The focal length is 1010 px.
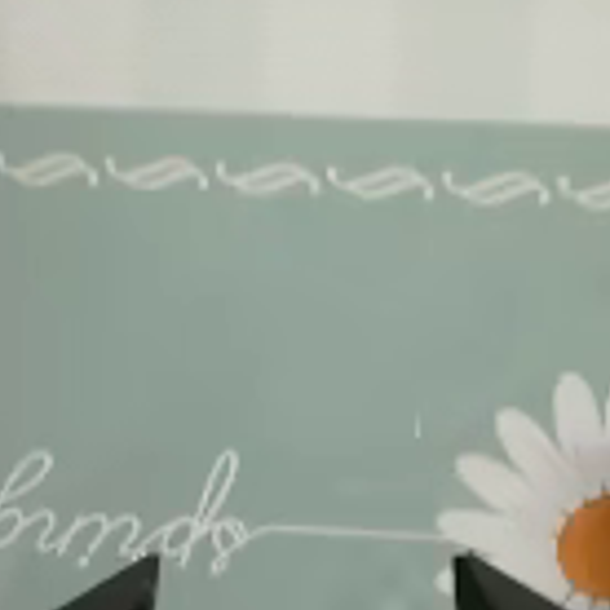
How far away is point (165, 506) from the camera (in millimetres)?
353

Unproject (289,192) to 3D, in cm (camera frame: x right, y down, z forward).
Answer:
(-0.5, -3.6, 32.9)

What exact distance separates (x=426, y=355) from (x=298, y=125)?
0.279 ft

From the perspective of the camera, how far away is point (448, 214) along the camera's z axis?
0.327 meters

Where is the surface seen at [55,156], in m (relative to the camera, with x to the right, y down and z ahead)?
(-0.081, -0.048, 0.332)

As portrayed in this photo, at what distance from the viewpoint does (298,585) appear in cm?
35.4

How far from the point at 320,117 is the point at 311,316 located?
0.064 meters

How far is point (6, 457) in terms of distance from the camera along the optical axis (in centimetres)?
35.4

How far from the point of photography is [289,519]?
35.0 centimetres

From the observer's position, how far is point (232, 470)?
0.348m

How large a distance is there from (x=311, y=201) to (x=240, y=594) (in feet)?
0.466

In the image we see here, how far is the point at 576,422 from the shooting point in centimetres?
33.5

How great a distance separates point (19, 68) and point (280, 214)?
0.094 metres

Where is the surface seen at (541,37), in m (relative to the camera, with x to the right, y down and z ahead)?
(0.071, -0.080, 0.314)

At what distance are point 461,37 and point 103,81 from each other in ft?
0.367

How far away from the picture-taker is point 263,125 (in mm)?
325

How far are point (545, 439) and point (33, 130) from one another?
0.196 m

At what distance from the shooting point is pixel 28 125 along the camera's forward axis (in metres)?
0.330
